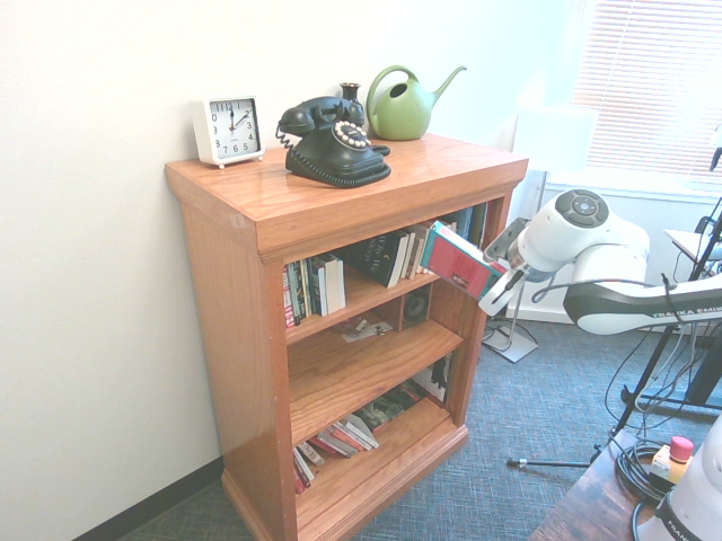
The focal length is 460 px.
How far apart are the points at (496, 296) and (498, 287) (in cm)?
2.1
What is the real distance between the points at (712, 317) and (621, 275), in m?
0.112
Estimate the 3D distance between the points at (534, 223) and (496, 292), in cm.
14.0
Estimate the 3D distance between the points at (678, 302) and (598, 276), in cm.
10.0
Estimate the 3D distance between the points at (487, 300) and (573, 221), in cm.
21.7
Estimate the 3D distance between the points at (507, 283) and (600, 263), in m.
0.152
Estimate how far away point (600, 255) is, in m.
0.654
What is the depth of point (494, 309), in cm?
79.5
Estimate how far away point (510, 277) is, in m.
0.779
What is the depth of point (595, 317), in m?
0.629
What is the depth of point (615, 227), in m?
0.640
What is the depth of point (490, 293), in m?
0.780
